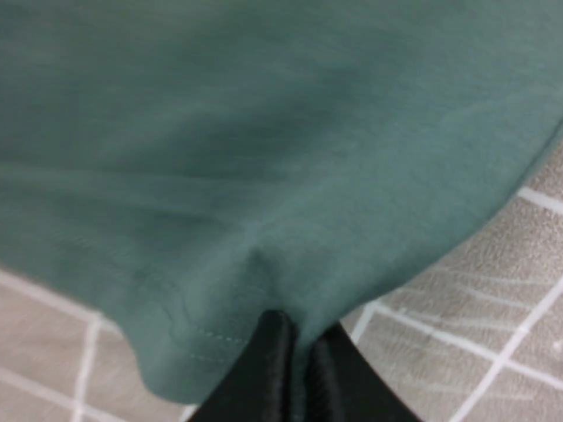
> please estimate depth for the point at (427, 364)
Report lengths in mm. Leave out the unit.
152
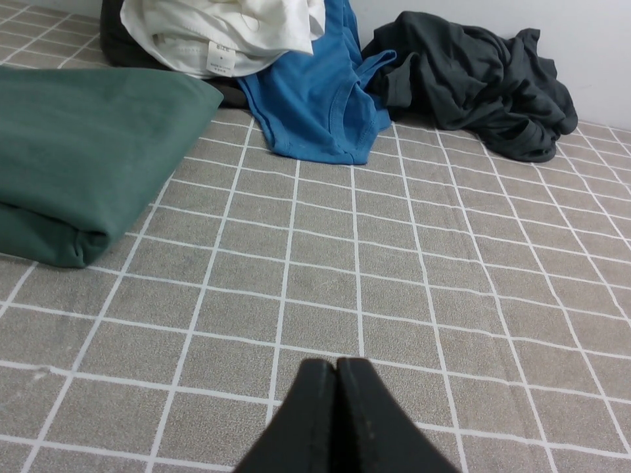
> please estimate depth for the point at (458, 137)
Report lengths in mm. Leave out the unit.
640
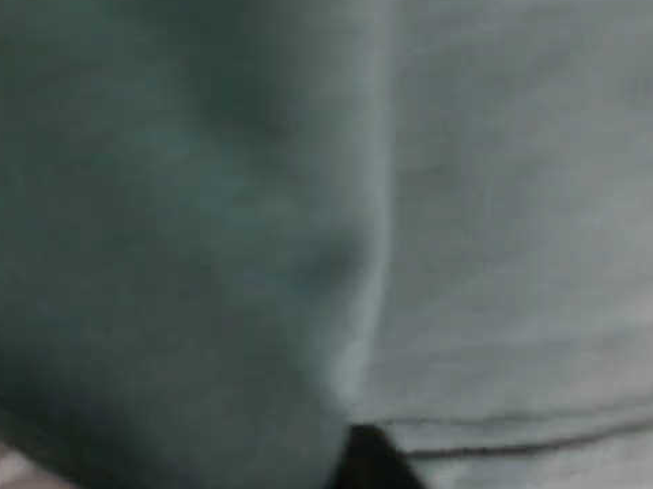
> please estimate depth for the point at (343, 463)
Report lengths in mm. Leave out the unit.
106
